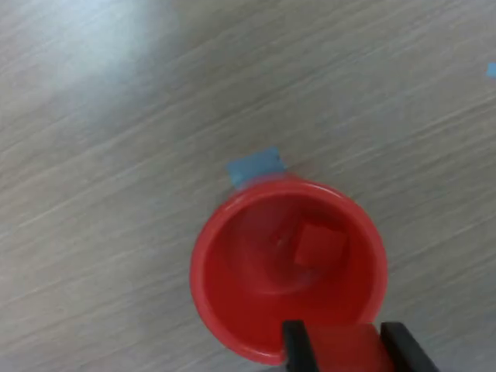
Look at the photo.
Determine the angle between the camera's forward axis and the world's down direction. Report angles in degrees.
12

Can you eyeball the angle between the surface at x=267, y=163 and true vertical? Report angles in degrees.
88

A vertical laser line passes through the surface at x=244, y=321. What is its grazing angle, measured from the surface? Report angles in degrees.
2

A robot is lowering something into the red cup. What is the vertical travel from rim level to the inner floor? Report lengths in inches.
2.7

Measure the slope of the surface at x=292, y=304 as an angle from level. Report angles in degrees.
86

